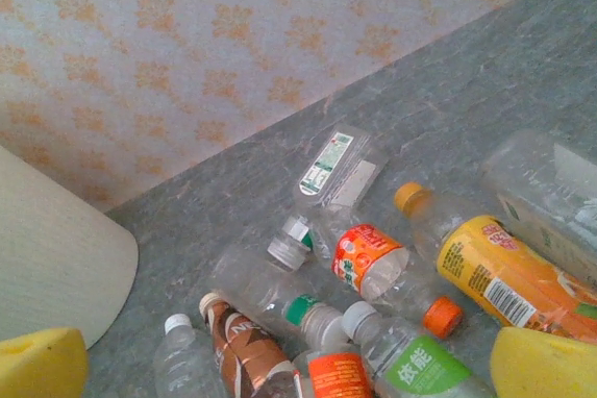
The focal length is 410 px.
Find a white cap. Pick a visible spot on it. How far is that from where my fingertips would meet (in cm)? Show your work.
Where the fingertips would meet: at (289, 346), depth ≈ 9.3 cm
White cap: at (358, 311), depth ≈ 34.2 cm
Ahead = object depth − fingertip depth = 34.2 − 9.3 = 24.9 cm
Right of the fingertips ≈ 6.0 cm
Down from the fingertips ≈ 6.4 cm
Straight-line distance = √(ahead² + right² + down²) = √(24.9² + 6.0² + 6.4²) = 26.4 cm
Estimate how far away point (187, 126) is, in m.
0.640
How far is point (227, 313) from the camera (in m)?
0.428
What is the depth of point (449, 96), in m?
0.465
